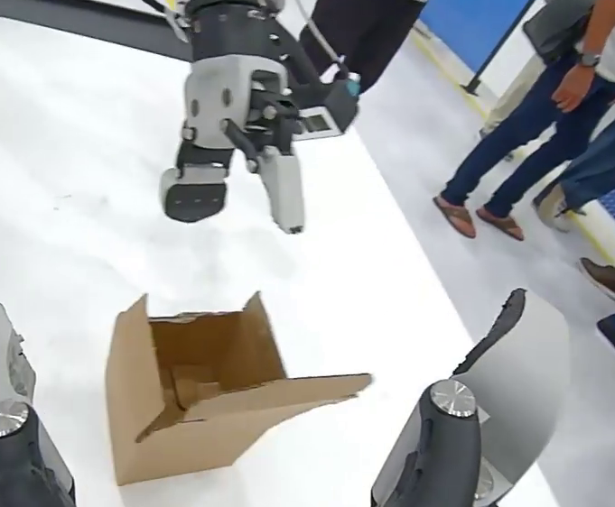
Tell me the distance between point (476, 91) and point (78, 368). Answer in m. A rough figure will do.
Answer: Approx. 3.96 m.
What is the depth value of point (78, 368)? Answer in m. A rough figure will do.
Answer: Approx. 0.29 m.
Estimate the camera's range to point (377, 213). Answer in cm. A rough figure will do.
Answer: Approx. 61 cm.
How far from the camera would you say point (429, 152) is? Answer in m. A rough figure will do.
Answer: Approx. 2.55 m.
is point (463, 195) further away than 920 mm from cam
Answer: Yes.
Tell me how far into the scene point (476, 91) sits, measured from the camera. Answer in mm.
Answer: Approx. 3691 mm.
